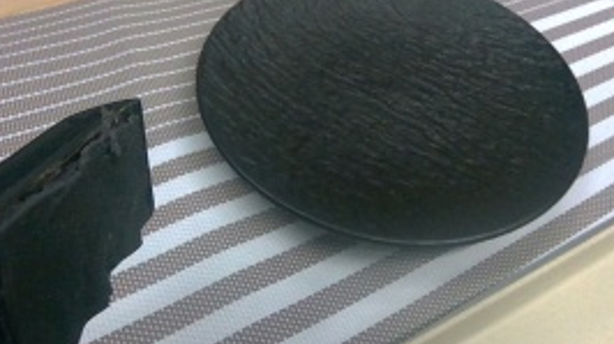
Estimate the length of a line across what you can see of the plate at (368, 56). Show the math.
True size ≈ 20.2 cm
Opposite edges: (199, 106), (585, 106)
Size in the image = 585 - 199 = 386 px
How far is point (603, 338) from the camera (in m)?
0.202
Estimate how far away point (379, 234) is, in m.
0.202
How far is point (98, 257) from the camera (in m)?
0.073
